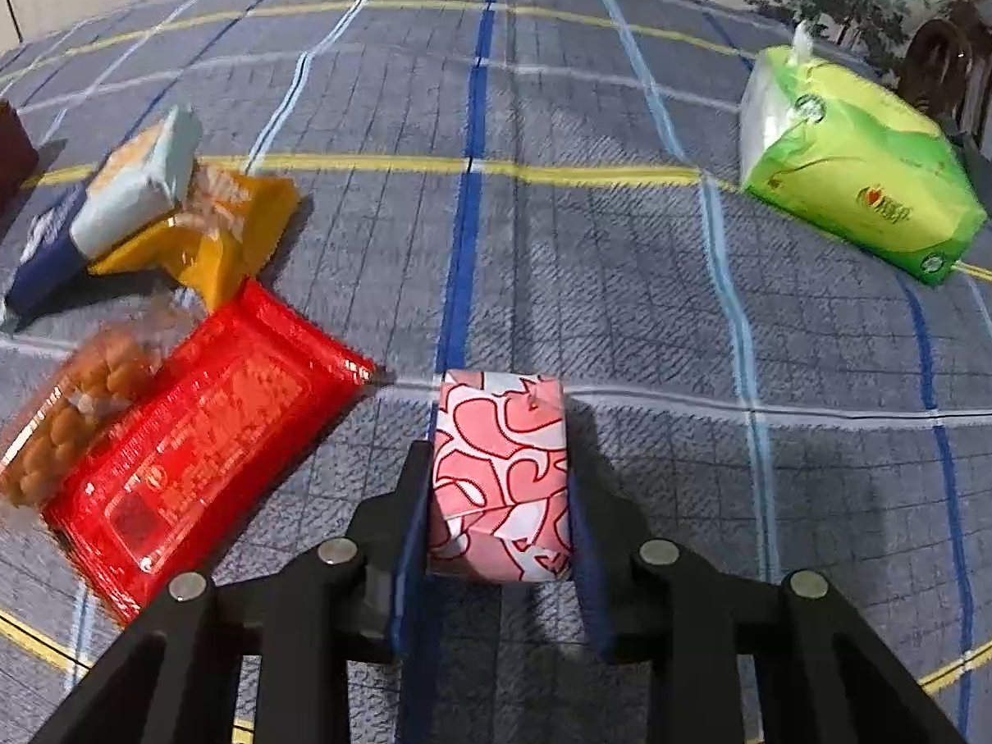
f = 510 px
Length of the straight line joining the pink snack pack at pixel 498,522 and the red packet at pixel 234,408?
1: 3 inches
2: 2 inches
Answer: 1
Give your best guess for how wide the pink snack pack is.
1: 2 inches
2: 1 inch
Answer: 2
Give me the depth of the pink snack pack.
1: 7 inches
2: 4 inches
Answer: 2
